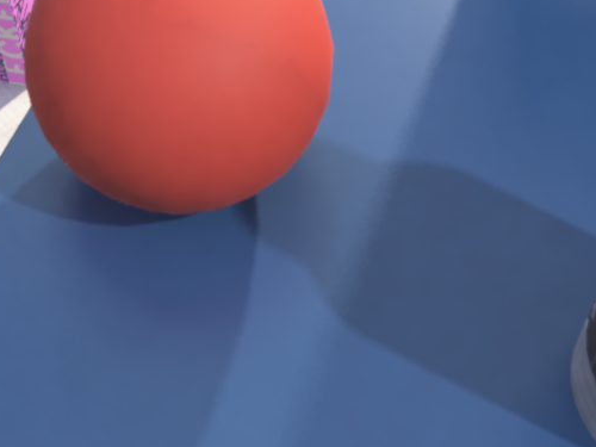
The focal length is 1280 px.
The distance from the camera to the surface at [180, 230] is 28.4 cm.
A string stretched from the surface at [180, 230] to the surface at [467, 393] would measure 7.2 cm.
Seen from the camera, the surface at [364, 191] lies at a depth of 29.1 cm.
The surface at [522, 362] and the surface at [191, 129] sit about 8.6 cm from each other.
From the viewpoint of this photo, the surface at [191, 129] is 24.4 cm away.
